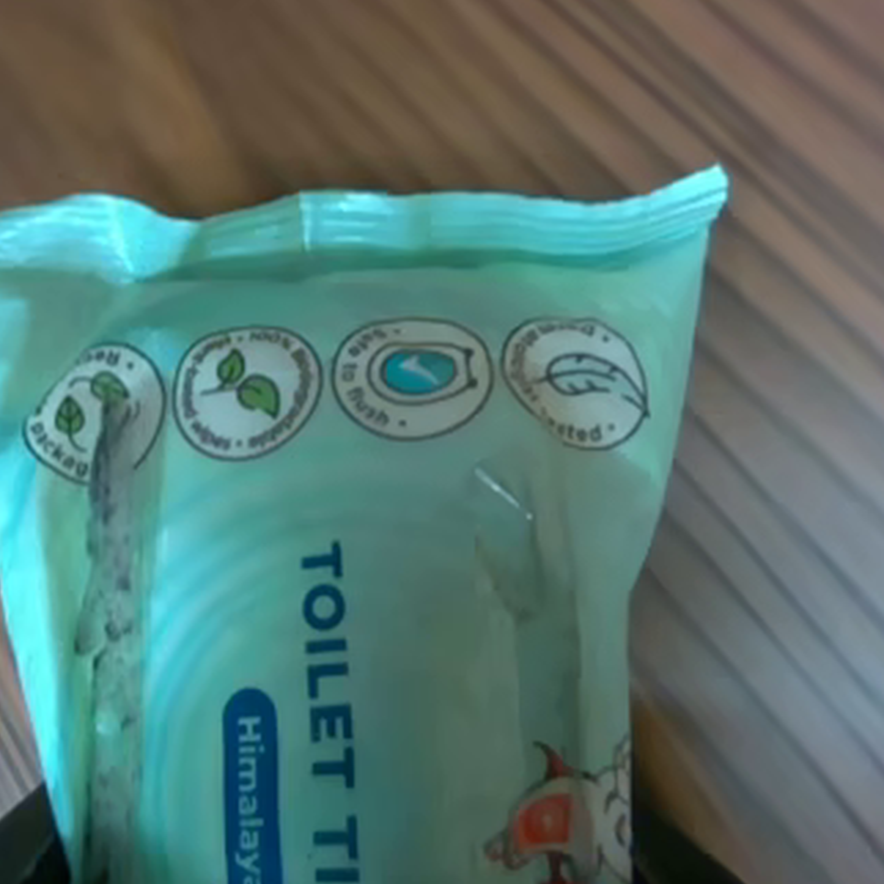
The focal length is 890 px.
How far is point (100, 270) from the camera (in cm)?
10.0
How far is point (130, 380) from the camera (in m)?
0.09
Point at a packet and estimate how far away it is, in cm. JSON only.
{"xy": [322, 396], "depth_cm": 8.0}
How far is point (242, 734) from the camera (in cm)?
7.2
